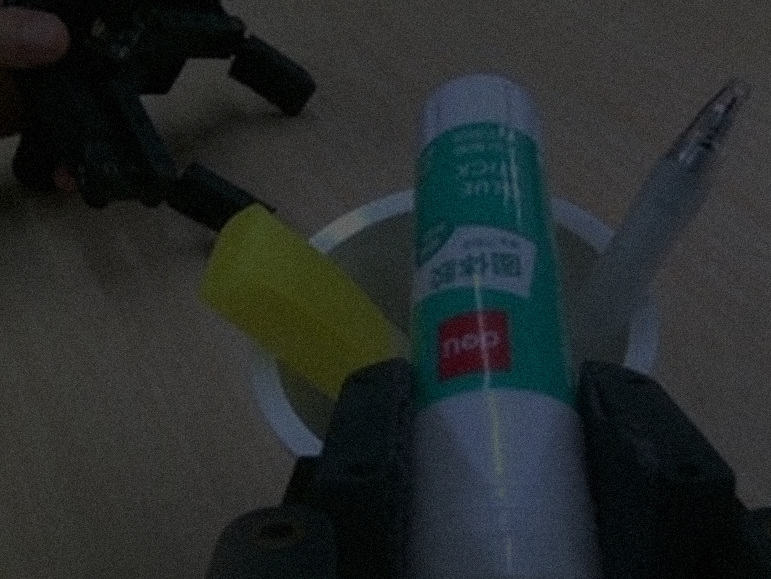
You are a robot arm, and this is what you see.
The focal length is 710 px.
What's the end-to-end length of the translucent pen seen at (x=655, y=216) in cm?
approximately 5.6 cm

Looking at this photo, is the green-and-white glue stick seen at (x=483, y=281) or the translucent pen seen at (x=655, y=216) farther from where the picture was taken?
the translucent pen

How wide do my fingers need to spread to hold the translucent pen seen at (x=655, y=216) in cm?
approximately 1.0 cm

